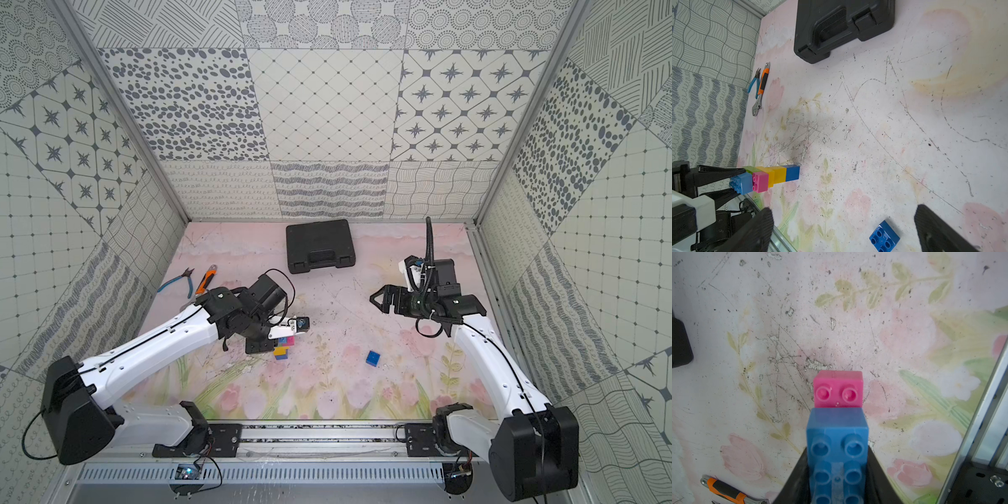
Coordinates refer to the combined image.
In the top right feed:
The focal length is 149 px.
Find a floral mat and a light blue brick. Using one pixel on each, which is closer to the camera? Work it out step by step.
Floral mat: pixel (931, 115), depth ≈ 22.1 cm
Light blue brick: pixel (744, 183), depth ≈ 28.6 cm
Compare the depths: 22.1 < 28.6
Answer: floral mat
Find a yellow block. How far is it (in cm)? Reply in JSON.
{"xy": [774, 176], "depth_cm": 32.3}
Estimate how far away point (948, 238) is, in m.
0.07
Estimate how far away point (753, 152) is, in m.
0.59
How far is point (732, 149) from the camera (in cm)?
70.1
